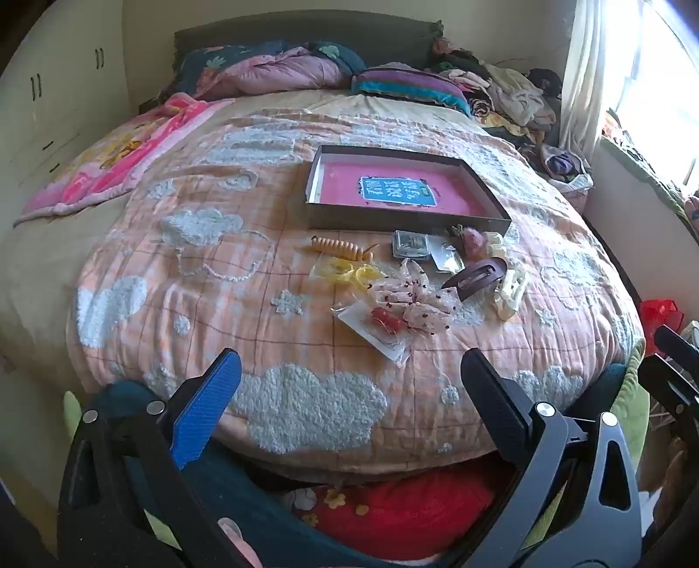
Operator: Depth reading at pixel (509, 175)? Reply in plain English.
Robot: 575 mm.
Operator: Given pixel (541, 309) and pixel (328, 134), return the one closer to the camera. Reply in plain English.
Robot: The nearer one is pixel (541, 309).
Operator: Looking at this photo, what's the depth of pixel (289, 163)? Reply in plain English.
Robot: Somewhere near 486 mm.
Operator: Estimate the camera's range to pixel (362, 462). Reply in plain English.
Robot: I'd say 231 mm.
